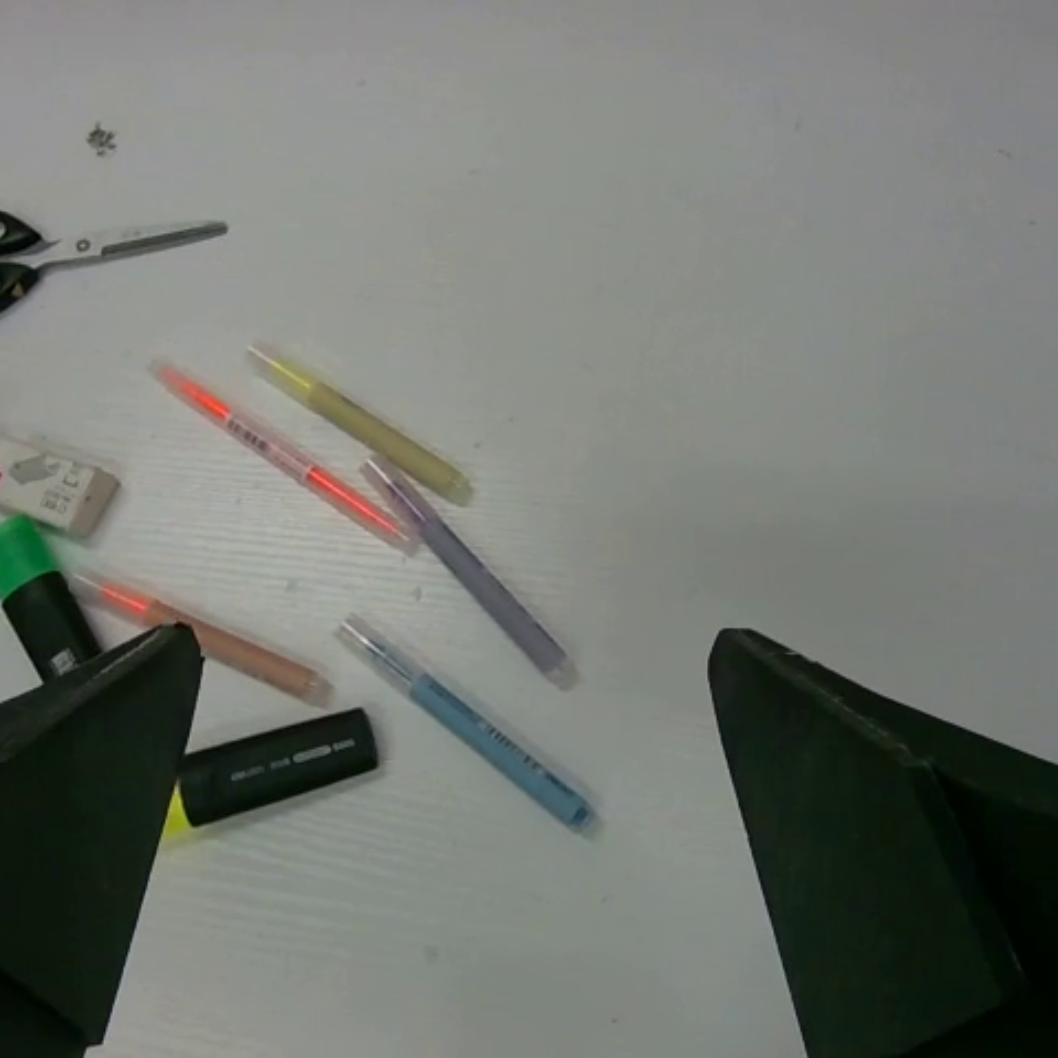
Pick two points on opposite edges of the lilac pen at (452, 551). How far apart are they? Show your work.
Real span: about 12.1 cm
Opposite edges: (370, 461), (572, 682)
Apparent span = sqrt((572 - 370)^2 + (682 - 461)^2) = 299 px
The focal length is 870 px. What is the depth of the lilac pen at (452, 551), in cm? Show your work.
Depth = focal length * real span / apparent span = 870 * 12.1 / 299 = 35.2 cm
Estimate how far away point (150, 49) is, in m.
0.466
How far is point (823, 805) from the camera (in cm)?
10.3
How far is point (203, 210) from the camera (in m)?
0.425
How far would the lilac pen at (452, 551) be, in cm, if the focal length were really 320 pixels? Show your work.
Depth = focal length * real span / apparent span = 320 * 12.1 / 299 = 12.9 cm
